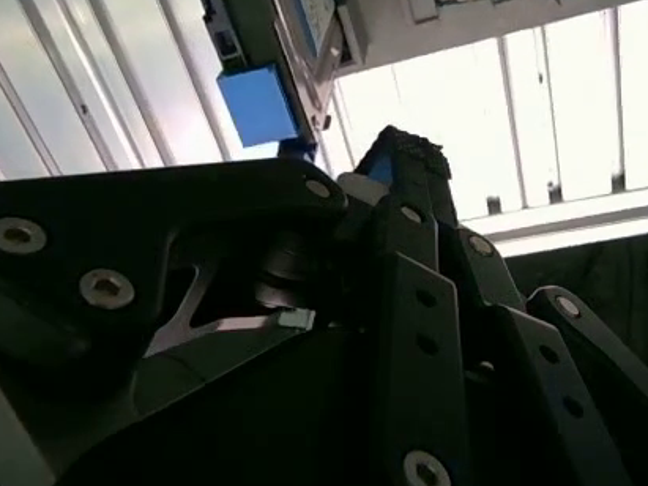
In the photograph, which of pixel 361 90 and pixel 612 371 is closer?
pixel 612 371

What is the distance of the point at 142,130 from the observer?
0.403 metres

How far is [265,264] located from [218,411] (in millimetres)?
40

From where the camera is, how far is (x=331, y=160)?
15.77 inches

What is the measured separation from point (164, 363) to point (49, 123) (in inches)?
14.49

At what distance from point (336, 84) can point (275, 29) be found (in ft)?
0.575

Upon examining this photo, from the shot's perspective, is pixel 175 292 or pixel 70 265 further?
pixel 175 292

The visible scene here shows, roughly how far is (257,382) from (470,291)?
1.96 inches

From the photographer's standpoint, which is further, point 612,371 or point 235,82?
point 235,82

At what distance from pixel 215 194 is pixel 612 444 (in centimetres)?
6.6

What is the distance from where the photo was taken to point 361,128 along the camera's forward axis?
0.385m

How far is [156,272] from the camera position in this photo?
0.263ft

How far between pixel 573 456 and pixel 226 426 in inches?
1.59

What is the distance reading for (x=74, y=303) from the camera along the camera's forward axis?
0.234 ft

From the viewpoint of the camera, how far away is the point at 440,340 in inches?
3.38

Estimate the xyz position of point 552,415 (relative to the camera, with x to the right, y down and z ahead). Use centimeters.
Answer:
(2.9, 2.2, 7.9)

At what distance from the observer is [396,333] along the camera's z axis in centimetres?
8.3

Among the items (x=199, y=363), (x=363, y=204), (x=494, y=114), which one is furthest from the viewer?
(x=494, y=114)

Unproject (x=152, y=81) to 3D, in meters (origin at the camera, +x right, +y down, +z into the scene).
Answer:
(-0.104, -0.098, 0.382)

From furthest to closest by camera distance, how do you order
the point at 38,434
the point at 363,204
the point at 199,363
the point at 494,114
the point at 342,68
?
the point at 494,114 → the point at 342,68 → the point at 363,204 → the point at 199,363 → the point at 38,434

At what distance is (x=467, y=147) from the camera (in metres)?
0.385

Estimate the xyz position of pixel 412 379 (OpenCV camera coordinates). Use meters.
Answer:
(0.011, 0.016, 0.076)

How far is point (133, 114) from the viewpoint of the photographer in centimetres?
39.8
